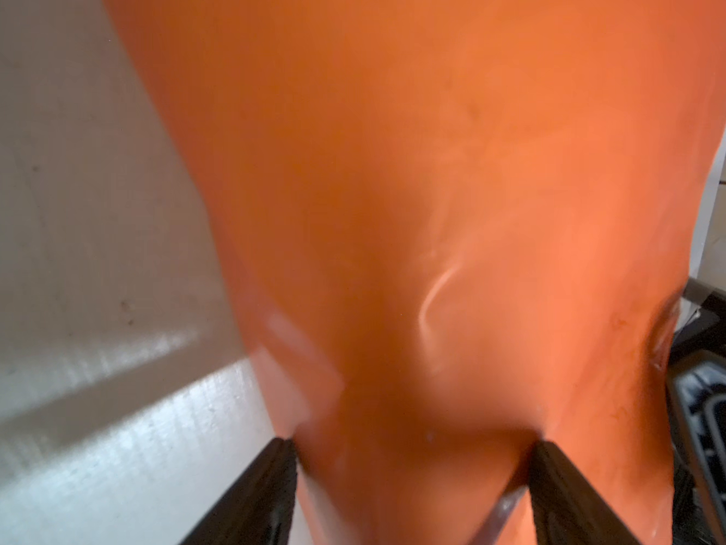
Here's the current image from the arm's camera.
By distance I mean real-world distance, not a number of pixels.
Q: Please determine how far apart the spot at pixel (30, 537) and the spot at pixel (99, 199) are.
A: Looks like 8 centimeters.
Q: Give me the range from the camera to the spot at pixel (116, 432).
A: Around 11 centimeters.
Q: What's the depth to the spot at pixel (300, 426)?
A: The depth is 10 centimeters.
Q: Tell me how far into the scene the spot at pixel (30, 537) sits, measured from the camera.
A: 11 centimeters.
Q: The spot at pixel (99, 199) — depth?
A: 9 centimeters from the camera.
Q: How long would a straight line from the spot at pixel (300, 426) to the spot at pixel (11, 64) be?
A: Around 10 centimeters.
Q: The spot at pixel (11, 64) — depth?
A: Approximately 8 centimeters.
